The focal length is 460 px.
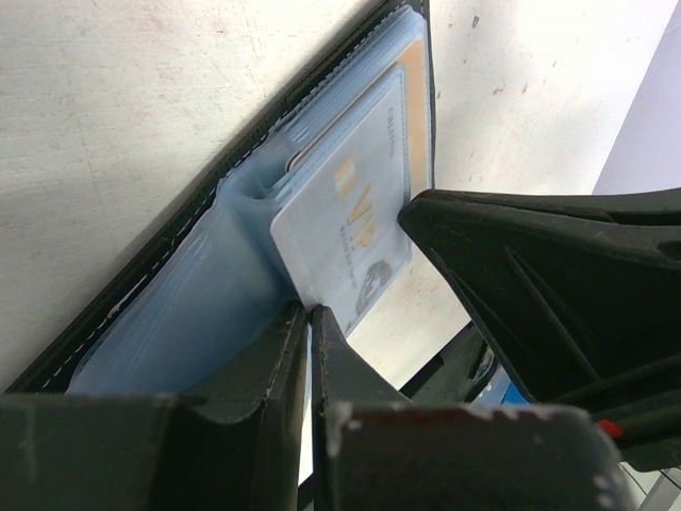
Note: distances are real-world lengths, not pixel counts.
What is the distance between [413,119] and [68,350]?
0.362ft

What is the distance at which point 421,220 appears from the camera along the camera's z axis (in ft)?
0.518

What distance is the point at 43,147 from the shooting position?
0.075 metres

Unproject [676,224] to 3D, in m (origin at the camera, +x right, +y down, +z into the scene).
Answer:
(0.098, -0.009, 0.137)

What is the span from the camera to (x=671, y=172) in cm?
65.7

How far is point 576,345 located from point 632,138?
0.662 m

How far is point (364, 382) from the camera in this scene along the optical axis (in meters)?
0.084

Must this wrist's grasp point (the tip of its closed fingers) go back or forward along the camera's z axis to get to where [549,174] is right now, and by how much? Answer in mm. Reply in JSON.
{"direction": "forward", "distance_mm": 252}

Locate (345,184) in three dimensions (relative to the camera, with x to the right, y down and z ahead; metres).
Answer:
(0.001, -0.019, 0.125)

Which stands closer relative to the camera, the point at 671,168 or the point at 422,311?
the point at 422,311

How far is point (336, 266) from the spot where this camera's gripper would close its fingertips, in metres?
0.019

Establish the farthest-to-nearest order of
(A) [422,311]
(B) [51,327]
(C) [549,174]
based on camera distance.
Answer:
(C) [549,174], (A) [422,311], (B) [51,327]

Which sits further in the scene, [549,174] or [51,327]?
[549,174]

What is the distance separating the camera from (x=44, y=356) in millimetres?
91

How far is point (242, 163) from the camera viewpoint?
10.8cm

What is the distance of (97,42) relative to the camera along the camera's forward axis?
7.6cm

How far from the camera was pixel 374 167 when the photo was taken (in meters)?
0.133

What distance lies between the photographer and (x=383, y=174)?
0.139 meters

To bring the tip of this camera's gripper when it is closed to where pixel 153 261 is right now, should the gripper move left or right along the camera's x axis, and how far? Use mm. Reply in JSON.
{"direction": "left", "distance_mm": 32}

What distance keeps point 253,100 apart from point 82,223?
0.047 m

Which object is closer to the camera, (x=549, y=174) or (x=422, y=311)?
(x=422, y=311)

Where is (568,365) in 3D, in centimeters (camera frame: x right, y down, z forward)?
(7.3, 3.5, 14.9)

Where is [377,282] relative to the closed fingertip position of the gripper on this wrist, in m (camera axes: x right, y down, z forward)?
(0.024, -0.009, 0.022)

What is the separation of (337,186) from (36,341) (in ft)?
0.252

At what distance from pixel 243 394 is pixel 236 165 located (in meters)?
0.056

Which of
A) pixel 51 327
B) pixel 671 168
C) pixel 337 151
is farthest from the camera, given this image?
pixel 671 168

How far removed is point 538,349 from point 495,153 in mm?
145
